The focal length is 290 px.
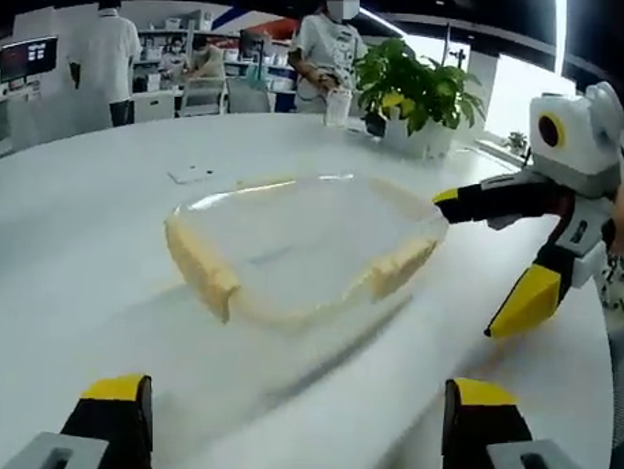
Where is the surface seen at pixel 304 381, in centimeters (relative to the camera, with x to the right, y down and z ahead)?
(-0.4, 8.3, 14.9)

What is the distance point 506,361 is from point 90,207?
0.46m

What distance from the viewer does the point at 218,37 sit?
4240mm

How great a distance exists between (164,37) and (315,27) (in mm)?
4200

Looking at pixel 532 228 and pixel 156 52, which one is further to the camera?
pixel 156 52

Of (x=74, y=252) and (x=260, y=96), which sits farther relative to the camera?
(x=260, y=96)

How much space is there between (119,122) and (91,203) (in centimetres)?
222.8

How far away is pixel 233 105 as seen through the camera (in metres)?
2.25

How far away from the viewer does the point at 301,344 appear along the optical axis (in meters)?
0.17

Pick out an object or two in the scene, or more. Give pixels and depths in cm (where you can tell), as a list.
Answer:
- clear container [303,248]
- potted plant [417,94]: 63.7 cm
- white tabletop [48,265]
- white table [33,306]

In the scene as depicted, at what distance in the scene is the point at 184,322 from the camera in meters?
0.17

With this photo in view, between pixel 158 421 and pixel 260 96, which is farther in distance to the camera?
pixel 260 96

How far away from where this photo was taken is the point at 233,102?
7.394 feet

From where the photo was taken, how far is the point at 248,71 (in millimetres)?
4030

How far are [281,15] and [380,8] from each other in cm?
196.7

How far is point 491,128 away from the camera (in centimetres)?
435.1

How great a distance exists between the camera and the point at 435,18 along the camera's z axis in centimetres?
398.0

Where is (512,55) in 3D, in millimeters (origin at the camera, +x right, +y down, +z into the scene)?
(3860, -3461, 3693)
